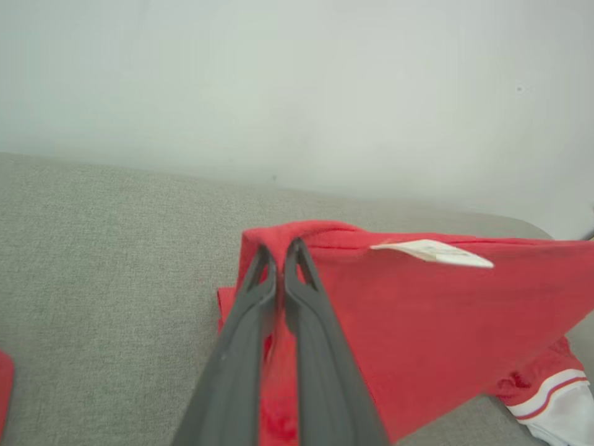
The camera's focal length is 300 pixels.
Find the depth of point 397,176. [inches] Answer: 26.1
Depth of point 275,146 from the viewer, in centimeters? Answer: 52.0
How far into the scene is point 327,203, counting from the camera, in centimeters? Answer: 39.0
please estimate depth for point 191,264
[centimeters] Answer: 24.1
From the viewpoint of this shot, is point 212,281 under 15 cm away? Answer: no
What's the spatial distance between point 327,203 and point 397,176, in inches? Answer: 13.1
